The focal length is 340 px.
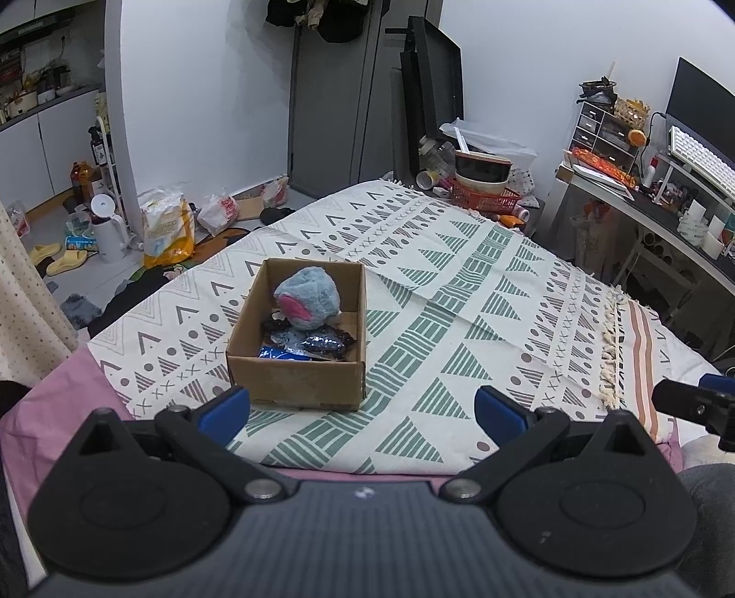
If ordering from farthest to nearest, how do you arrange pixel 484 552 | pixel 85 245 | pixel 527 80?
pixel 85 245 > pixel 527 80 > pixel 484 552

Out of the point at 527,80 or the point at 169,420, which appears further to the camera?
the point at 527,80

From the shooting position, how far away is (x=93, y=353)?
0.425 metres

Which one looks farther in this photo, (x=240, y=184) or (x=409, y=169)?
(x=240, y=184)

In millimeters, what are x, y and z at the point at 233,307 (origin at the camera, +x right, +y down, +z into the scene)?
(-215, 0, 540)

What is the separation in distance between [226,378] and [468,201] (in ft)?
2.435

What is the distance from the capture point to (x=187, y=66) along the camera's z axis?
1008 mm

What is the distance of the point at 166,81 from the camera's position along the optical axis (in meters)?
0.975

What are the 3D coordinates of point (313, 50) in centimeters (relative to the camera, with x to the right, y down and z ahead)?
(-24.4, -126.2, 132.8)

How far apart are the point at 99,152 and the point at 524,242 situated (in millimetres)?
1773

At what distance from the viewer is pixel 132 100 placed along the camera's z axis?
2.989 ft

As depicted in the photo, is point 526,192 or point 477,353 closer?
point 477,353

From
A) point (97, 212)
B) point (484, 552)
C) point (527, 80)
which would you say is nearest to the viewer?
point (484, 552)

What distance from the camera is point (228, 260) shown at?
2.057 ft

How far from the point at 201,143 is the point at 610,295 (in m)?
1.619

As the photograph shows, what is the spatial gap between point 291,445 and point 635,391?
1.899 ft

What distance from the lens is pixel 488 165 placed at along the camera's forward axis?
80.2cm

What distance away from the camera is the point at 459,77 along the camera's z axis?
40.73 inches

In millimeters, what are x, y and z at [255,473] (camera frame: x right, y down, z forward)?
(-23, 35, 63)

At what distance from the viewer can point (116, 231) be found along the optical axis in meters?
1.178

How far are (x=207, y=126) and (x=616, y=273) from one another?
174.6 cm

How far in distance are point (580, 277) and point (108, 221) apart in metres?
1.686

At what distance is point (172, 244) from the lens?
123.4 centimetres
